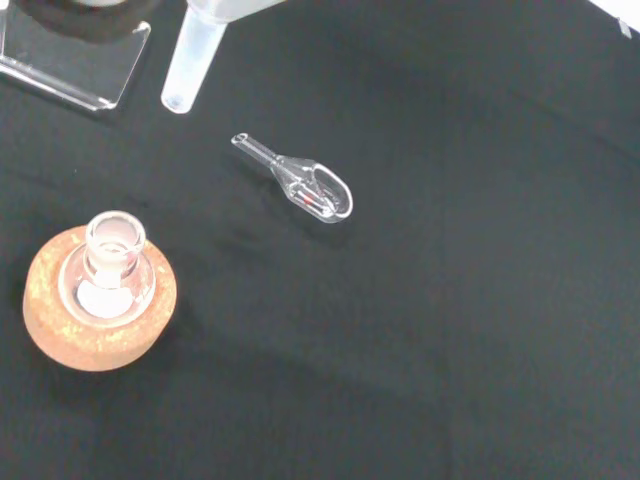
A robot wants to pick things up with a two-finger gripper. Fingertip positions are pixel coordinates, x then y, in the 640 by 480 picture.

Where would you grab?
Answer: [[28, 257], [176, 273]]

